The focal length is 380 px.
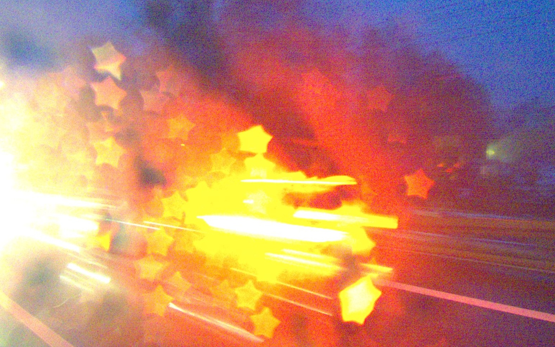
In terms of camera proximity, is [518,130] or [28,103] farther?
[28,103]

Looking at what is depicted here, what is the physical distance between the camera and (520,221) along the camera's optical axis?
645 cm

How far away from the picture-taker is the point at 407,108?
23.4m

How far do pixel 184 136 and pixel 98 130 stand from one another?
1815cm

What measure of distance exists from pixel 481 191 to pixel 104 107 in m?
64.6

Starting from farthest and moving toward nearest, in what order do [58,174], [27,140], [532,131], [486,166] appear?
[27,140] > [532,131] > [58,174] > [486,166]

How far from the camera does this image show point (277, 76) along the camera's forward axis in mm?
2211

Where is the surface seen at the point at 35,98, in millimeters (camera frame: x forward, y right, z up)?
(78889, -49939, 15036)

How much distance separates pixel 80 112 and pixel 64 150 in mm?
5946

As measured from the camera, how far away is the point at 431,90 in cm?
2037

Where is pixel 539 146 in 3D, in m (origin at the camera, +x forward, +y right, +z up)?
(65.48, 45.56, 4.68)

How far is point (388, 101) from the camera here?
22.7m

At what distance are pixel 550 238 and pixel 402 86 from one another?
16.9m

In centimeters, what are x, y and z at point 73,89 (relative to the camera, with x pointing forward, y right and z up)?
(5195, -2770, 1116)

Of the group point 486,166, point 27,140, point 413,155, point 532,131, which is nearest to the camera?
point 413,155

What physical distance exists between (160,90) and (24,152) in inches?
2267

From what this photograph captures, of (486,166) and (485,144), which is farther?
(485,144)

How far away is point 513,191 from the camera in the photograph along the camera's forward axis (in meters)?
69.5

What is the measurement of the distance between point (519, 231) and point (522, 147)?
238 feet

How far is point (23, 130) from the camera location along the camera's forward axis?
255 feet

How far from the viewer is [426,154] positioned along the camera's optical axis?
23.0m

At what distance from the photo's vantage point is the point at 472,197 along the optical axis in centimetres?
6314
